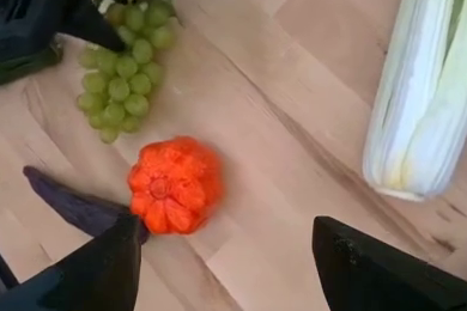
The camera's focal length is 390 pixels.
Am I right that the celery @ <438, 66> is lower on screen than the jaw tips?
no
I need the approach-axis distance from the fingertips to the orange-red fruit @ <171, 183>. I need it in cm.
16.9 cm
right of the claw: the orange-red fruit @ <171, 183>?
no
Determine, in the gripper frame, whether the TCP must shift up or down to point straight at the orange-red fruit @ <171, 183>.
down
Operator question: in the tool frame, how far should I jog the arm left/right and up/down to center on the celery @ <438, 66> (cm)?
right 13.4 cm / up 3.0 cm
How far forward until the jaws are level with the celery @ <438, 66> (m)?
0.138 m
